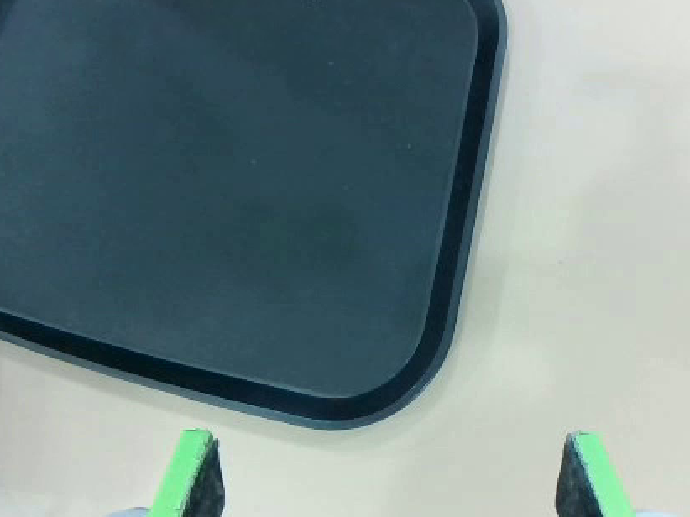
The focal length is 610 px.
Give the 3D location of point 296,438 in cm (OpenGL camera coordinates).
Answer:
(-2.5, -9.1, -29.8)

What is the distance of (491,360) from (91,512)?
0.237 meters

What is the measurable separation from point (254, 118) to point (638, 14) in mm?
230

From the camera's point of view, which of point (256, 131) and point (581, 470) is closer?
point (581, 470)

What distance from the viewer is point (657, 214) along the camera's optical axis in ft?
0.957

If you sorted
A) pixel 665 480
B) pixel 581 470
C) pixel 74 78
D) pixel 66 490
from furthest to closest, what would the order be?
1. pixel 74 78
2. pixel 66 490
3. pixel 665 480
4. pixel 581 470

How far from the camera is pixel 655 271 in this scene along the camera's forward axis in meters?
0.288

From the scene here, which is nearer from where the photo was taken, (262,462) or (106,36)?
(262,462)

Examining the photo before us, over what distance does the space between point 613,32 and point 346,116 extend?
0.530ft

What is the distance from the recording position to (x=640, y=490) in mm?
273

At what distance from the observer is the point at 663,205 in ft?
0.958

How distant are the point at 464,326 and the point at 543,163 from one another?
9.4 centimetres

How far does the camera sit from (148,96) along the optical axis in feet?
1.082

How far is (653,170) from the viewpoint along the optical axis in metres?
0.295

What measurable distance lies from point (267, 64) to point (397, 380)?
0.182 meters

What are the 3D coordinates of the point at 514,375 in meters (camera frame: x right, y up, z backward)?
(0.084, -0.058, -0.290)

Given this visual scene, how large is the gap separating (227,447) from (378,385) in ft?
0.281

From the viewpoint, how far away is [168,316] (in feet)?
1.018

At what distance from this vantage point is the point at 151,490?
0.302m

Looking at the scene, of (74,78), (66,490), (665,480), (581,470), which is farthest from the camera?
(74,78)

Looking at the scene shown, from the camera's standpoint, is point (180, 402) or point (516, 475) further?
point (180, 402)

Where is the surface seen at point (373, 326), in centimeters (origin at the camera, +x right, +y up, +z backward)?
(1.4, -3.3, -29.7)

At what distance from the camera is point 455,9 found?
12.44 inches
